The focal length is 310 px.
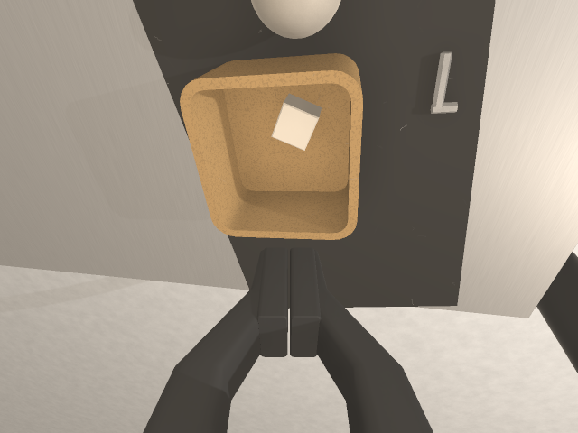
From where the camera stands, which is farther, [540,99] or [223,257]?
[223,257]

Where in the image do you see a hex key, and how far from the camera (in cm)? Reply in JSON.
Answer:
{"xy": [442, 87], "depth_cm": 23.0}

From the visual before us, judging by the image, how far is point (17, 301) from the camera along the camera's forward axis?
168.9 centimetres

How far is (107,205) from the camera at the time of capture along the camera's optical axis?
0.36 metres

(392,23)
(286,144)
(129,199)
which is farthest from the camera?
(129,199)

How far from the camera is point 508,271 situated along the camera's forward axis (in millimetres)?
326

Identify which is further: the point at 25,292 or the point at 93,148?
the point at 25,292

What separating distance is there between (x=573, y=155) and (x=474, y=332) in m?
1.26

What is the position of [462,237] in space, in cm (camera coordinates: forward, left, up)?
(31.0, -17.5, -2.1)

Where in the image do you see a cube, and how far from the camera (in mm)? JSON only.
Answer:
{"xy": [296, 122], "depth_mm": 237}

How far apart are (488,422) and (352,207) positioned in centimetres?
207.3

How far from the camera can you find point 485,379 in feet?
4.72

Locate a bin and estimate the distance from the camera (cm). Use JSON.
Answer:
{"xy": [267, 168], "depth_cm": 29.6}

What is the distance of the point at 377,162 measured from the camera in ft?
0.92

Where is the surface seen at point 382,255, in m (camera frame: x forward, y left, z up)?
(0.340, -0.103, -0.043)

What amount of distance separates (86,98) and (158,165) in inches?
3.33

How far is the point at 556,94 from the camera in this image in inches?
8.96

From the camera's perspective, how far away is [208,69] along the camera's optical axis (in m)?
0.26

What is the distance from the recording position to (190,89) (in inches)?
7.80

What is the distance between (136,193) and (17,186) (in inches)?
6.04
